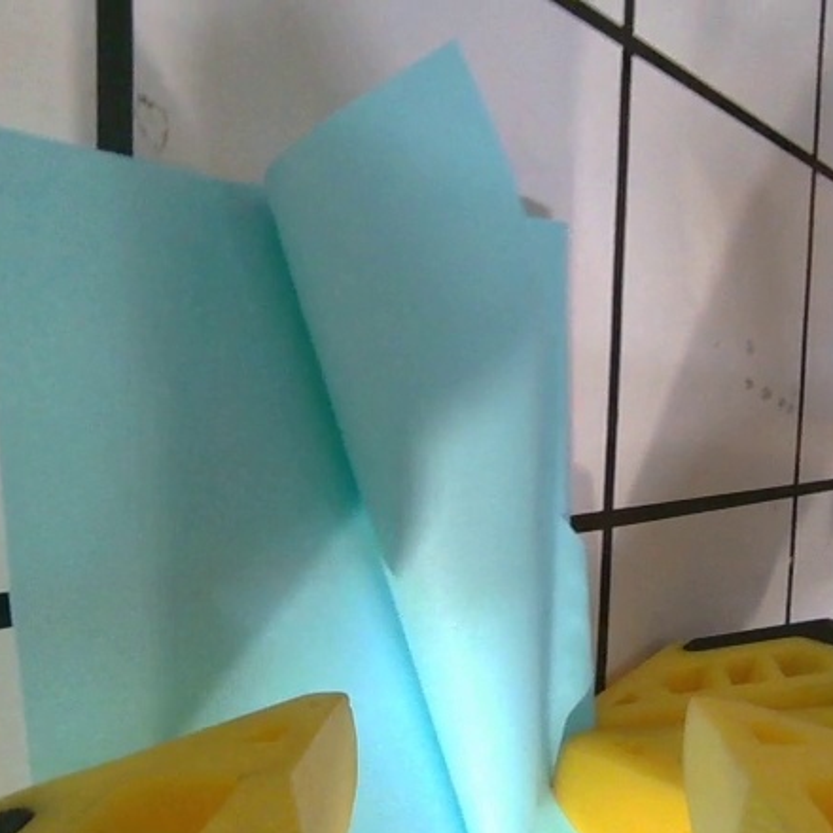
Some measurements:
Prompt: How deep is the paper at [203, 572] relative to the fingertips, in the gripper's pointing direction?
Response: 1.1 cm

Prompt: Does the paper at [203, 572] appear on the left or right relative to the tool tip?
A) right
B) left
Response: B)

